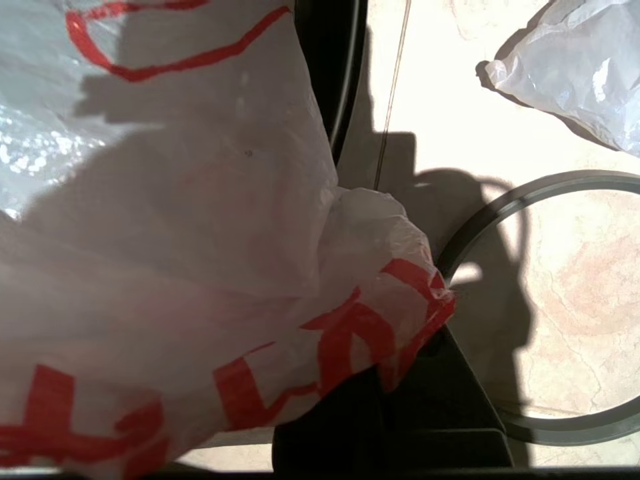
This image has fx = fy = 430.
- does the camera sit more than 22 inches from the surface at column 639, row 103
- no
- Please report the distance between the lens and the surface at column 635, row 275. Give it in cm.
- Close to 35.9 centimetres.
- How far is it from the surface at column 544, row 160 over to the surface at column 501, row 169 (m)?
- They're about 0.033 metres apart.
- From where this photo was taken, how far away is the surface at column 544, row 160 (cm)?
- It's roughly 33.6 centimetres from the lens.
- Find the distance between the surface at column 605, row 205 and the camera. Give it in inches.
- That's 13.5 inches.
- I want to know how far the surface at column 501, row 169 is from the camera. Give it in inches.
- The surface at column 501, row 169 sits about 13.4 inches away.
